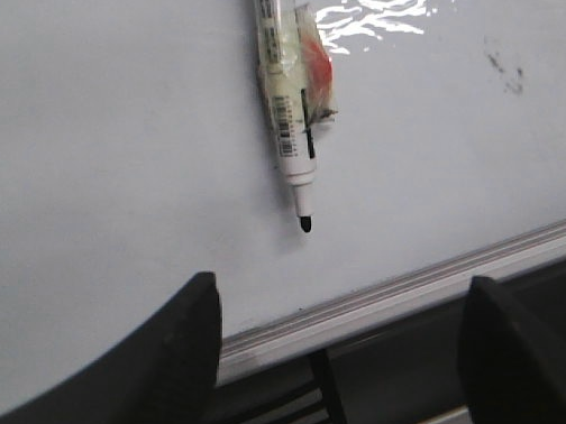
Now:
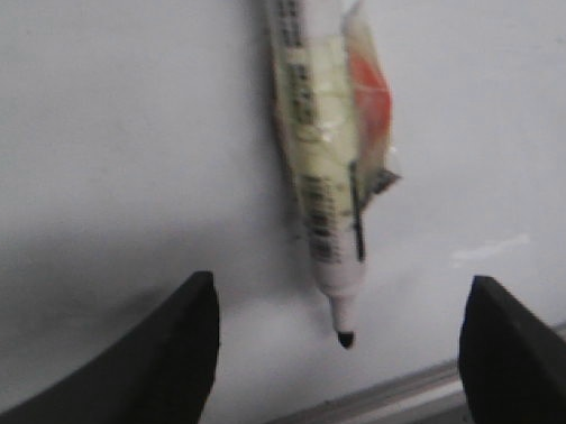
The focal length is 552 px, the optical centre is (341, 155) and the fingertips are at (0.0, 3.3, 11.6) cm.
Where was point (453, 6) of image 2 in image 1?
[366, 14]
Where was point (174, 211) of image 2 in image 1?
[196, 144]
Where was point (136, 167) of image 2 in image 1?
[174, 112]
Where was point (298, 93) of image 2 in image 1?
[269, 44]
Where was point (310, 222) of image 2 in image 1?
[278, 130]
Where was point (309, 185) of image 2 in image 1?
[276, 103]
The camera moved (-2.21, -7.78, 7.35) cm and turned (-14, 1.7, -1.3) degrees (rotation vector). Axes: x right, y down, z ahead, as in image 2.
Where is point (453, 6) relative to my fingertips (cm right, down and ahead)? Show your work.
Match in image 1: (366, 14)
Lens distortion: small
Corrected for the turn = (366, 14) rotated by (14, -1.7, 1.3) degrees = (356, -142)
Parallax in y = -142 - 6 = -148 px
Pixels from centre = -142 - 155 = -297 px
Depth = (focal length * move down - pixels from centre * move ahead) / parallax = (552 * (-7.78) - (-297) * 7.35) / (-148) = (-4294.56 - (-2182.95)) / (-148) = -2111.61 / (-148) = 14.3 cm
Right of the camera = (x - centre x) * depth / focal length = (453 - 341) * 14.3 / 552 = 2.9 cm
Down from the camera = (y - centre y) * depth / focal length = (6 - 155) * 14.3 / 552 = -3.9 cm
Offset = (right, down, depth) - fingertips = (2.9, -3.9, 14.3) - (0.0, 3.3, 11.6) = (2.9, -7.2, 2.7) cm
Between the fingers? no
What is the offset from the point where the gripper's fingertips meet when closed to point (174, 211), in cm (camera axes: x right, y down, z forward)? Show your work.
Match in image 1: (196, 144)
Lens distortion: small
Corrected for the turn = (196, 144) rotated by (14, -1.7, 1.3) degrees = (174, 1)
Parallax in y = 1 - 211 = -210 px
Pixels from centre = 1 - 155 = -154 px
Depth = (focal length * move down - pixels from centre * move ahead) / parallax = (552 * (-7.78) - (-154) * 7.35) / (-210) = (-4294.56 - (-1131.9)) / (-210) = -3162.66 / (-210) = 15.1 cm
Right of the camera = (x - centre x) * depth / focal length = (174 - 341) * 15.1 / 552 = -4.6 cm
Down from the camera = (y - centre y) * depth / focal length = (211 - 155) * 15.1 / 552 = 1.5 cm
Offset = (right, down, depth) - fingertips = (-4.6, 1.5, 15.1) - (0.0, 3.3, 11.6) = (-4.6, -1.8, 3.5) cm
Between the fingers? no
